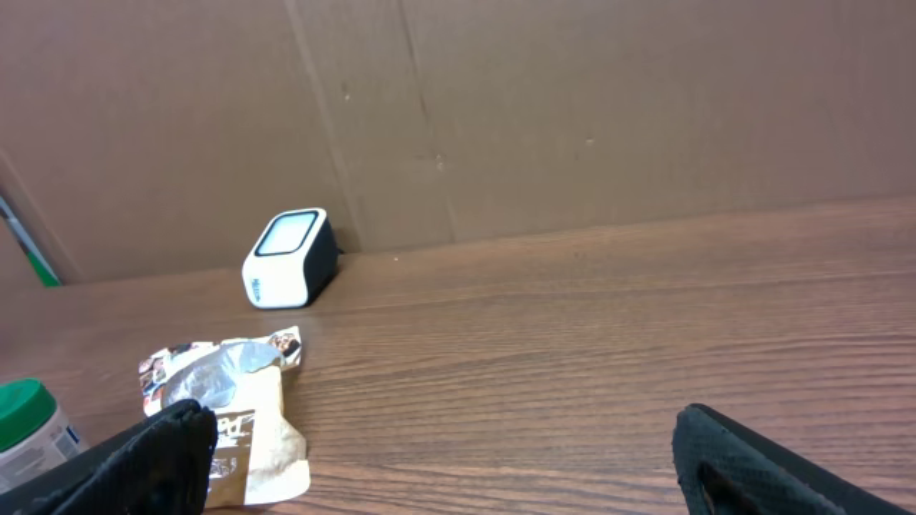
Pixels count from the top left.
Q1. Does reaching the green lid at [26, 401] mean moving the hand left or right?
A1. Left.

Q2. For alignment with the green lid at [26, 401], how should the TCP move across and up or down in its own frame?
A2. 32.2 cm to the left; 17.2 cm down.

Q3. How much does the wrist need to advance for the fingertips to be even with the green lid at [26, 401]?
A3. Around 19.5 cm.

